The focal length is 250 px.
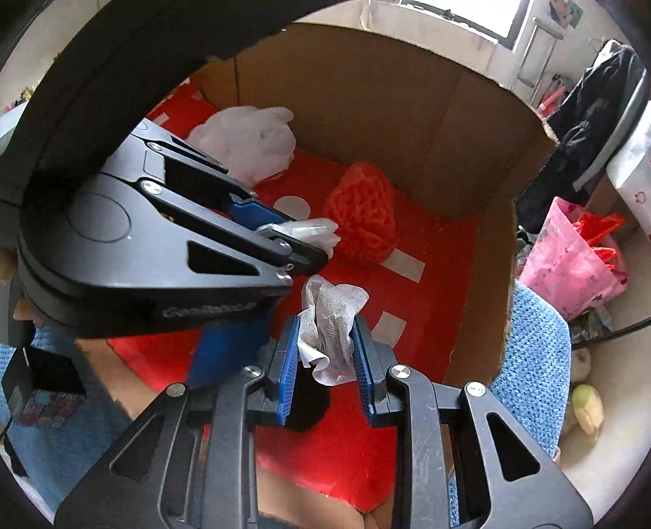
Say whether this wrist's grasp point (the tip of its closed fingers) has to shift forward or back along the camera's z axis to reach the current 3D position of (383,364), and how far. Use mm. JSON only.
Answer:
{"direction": "back", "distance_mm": 48}

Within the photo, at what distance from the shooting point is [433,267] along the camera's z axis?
20.2 cm

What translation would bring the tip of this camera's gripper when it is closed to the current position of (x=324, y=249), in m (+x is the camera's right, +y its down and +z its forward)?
(-0.001, -0.043, 0.020)

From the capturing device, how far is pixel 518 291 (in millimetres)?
207

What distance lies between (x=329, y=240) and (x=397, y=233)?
93mm

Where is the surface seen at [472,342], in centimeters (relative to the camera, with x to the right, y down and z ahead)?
(8.9, 4.9, 12.5)

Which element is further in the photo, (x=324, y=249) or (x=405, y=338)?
(x=405, y=338)

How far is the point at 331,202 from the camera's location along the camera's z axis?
17.4cm

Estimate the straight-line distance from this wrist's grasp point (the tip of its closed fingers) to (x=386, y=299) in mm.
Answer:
75

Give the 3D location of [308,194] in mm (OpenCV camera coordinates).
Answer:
(-14, -61, 227)

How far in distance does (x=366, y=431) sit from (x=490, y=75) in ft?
0.844

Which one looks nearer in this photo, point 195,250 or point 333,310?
point 195,250

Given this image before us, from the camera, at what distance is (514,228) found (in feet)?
0.433

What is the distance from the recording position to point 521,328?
0.610 ft

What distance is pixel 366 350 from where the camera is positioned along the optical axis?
8.9 centimetres

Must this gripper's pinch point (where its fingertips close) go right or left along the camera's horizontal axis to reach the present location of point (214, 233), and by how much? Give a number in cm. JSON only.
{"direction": "left", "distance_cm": 3.7}

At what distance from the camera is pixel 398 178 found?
224 millimetres

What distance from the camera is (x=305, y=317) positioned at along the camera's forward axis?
12.7cm

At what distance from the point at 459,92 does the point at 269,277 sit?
0.178 m

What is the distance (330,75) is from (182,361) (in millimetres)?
248

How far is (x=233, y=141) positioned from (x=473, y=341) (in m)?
0.220

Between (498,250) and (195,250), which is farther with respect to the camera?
(498,250)

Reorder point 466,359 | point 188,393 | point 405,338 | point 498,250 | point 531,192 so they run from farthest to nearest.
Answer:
point 531,192 → point 405,338 → point 498,250 → point 466,359 → point 188,393

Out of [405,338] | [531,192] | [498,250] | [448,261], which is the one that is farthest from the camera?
[531,192]

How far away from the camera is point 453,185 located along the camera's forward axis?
0.645 feet

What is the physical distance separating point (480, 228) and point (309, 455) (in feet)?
0.733

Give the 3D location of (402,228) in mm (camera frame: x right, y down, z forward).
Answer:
(72, -29, 220)
